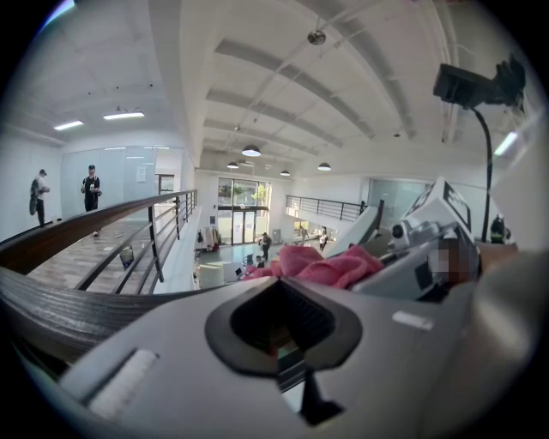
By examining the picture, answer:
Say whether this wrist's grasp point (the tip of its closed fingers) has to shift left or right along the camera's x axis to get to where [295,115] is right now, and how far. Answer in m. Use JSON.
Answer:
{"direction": "right", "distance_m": 0.621}

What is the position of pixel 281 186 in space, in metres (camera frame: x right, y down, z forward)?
(0.388, -1.792, 8.368)

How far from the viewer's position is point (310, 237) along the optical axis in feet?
28.474

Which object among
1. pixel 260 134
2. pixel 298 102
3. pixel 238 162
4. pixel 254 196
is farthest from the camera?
pixel 254 196

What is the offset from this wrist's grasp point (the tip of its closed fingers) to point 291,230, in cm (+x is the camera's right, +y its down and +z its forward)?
(110.6, 115.4, 915.5)

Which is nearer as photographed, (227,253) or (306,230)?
(227,253)

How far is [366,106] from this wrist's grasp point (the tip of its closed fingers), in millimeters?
4534

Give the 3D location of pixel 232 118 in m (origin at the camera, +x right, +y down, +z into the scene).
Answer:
(-1.482, -3.215, 3.669)

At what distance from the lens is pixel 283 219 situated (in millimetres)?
8841

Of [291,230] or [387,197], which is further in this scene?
[291,230]

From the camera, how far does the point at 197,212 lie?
4.972 meters

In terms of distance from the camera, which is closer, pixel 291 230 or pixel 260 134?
pixel 260 134

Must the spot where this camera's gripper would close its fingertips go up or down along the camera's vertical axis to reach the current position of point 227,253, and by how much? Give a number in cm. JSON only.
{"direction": "down", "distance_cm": 221.6}

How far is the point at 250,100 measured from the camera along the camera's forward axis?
2.887m

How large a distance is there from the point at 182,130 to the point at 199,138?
2913mm

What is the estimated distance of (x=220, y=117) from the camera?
3506 mm

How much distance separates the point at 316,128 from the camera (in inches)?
163.87

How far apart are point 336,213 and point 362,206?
1.238 metres

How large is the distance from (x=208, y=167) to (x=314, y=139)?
543.4 cm

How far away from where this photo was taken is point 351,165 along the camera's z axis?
16.312 ft

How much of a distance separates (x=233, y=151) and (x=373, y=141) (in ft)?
21.858

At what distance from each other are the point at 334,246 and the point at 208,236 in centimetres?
634.4

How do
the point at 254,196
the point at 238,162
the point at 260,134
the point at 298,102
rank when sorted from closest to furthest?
the point at 298,102, the point at 260,134, the point at 238,162, the point at 254,196

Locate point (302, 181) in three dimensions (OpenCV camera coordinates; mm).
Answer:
(1625, -1988, 7708)

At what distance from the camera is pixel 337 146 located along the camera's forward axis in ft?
16.631

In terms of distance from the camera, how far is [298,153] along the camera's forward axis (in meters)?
6.473

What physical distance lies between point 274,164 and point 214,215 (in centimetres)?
460.3
